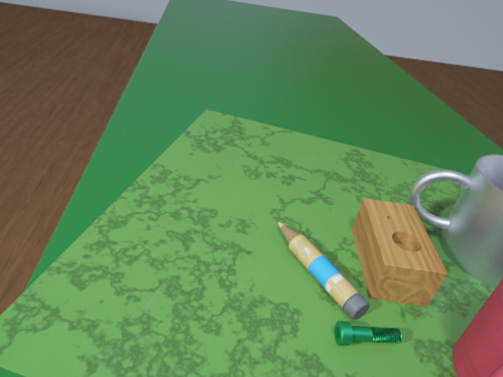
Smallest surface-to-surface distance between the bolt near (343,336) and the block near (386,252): 0.03 metres
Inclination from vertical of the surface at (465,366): 1°
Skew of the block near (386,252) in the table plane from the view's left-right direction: 87°
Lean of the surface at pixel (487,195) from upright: 2°
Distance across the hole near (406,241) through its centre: 0.02 metres
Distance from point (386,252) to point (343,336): 0.07 metres
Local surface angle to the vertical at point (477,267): 2°
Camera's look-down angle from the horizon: 34°
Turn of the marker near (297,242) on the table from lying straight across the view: 59°
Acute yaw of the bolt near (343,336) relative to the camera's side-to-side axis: 3°
